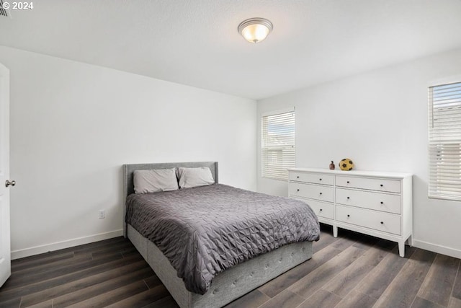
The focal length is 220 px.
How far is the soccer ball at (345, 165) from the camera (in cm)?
334.2
